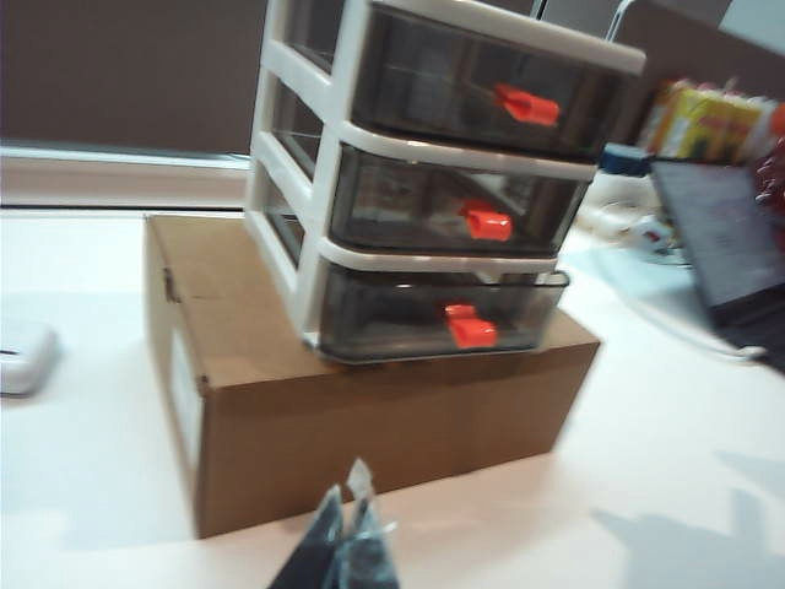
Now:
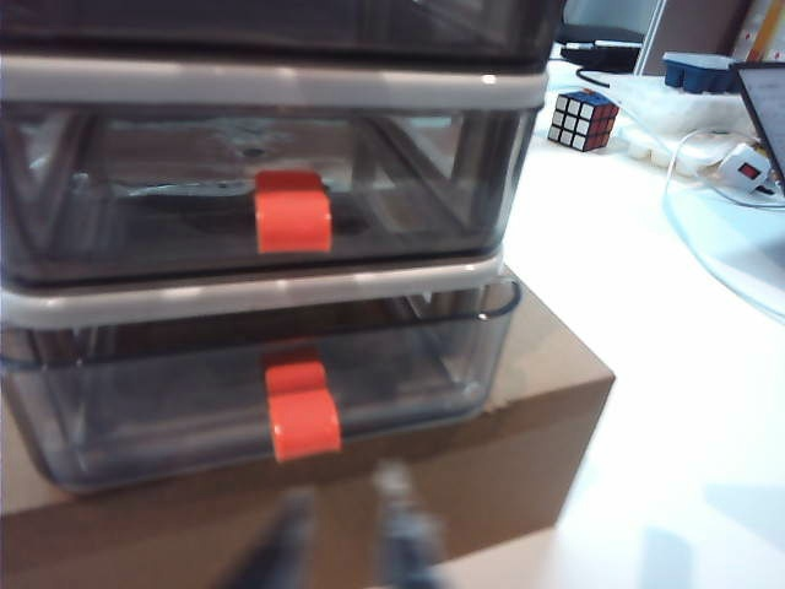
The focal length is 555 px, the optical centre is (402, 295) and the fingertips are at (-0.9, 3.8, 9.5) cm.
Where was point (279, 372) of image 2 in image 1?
[453, 308]
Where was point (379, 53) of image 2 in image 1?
[535, 149]
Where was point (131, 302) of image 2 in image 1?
[401, 260]
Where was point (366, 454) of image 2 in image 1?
[474, 369]
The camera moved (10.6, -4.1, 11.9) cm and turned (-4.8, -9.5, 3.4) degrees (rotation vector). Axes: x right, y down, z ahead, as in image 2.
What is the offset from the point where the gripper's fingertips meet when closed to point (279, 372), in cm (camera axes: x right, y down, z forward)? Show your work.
Same point in image 1: (453, 308)
Lens distortion: small
With the camera's turn undone = (453, 308) rotated by (4.8, 9.5, -3.4) degrees = (548, 255)
Disparity in x = 548 − 279 = 269 px
Pixels from centre = 548 − 402 = 146 px
Depth = (focal length × move right − pixels from centre × move ahead) / disparity = (555 × 10.6 − 146 × 11.9) / 269 = (5883 − 1737.4) / 269 = 4145.6 / 269 = 15.4 cm
Right of the camera = (x − centre x) × depth / focal length = (279 − 402) × 15.4 / 555 = -3.4 cm
Down from the camera = (y − centre y) × depth / focal length = (372 − 295) × 15.4 / 555 = 2.1 cm
Offset = (right, down, depth) − fingertips = (-3.4, 2.1, 15.4) − (-0.9, 3.8, 9.5) = (-2.5, -1.7, 5.9) cm
Between the fingers? no
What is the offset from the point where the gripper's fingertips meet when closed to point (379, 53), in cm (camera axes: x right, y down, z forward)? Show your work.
Same point in image 1: (535, 149)
Lens distortion: small
With the camera's turn undone = (535, 149) rotated by (4.8, 9.5, -3.4) degrees = (631, 77)
Disparity in x = 631 − 379 = 252 px
Pixels from centre = 631 − 402 = 229 px
Depth = (focal length × move right − pixels from centre × move ahead) / disparity = (555 × 10.6 − 229 × 11.9) / 252 = (5883 − 2725.1) / 252 = 3157.9 / 252 = 12.5 cm
Right of the camera = (x − centre x) × depth / focal length = (379 − 402) × 12.5 / 555 = -0.5 cm
Down from the camera = (y − centre y) × depth / focal length = (53 − 295) × 12.5 / 555 = -5.5 cm
Offset = (right, down, depth) − fingertips = (-0.5, -5.5, 12.5) − (-0.9, 3.8, 9.5) = (0.4, -9.3, 3.0) cm
Between the fingers? no
